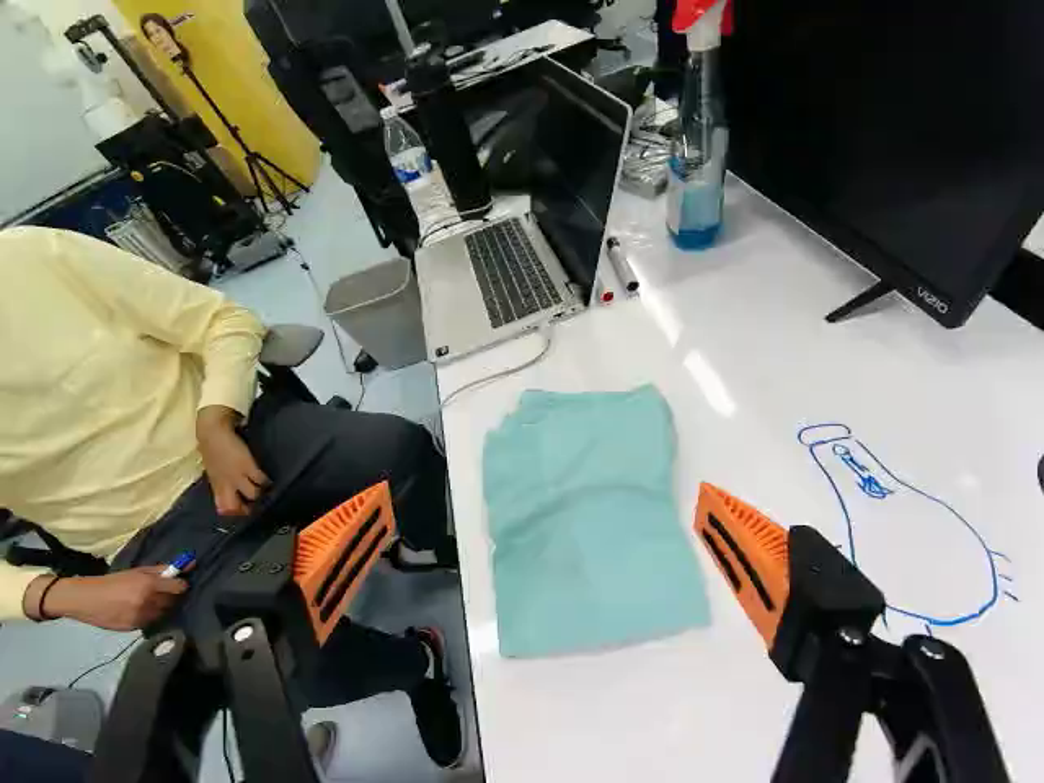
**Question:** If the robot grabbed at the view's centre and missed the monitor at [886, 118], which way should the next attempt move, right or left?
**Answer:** right

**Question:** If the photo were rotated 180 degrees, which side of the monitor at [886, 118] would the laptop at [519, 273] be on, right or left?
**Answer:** right

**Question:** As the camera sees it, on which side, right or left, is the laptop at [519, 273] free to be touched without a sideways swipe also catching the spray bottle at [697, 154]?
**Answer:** left

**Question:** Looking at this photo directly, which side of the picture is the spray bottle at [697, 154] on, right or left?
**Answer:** right

